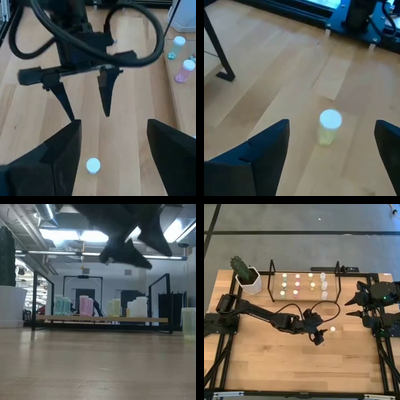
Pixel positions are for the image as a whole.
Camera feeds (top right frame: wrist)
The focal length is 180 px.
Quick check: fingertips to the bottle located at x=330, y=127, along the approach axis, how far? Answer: 8.5 cm
